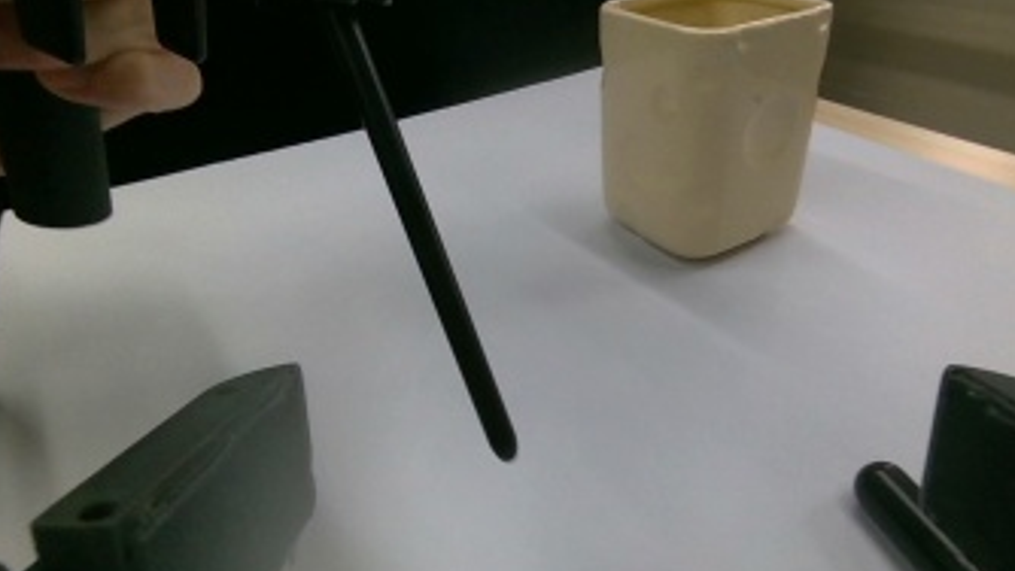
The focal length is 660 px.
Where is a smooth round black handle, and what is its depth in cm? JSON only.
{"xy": [47, 126], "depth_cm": 17.7}
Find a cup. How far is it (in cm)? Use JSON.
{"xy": [712, 47], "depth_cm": 25.8}
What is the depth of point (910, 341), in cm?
26.8
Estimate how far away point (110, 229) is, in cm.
40.3
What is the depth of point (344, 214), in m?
0.394
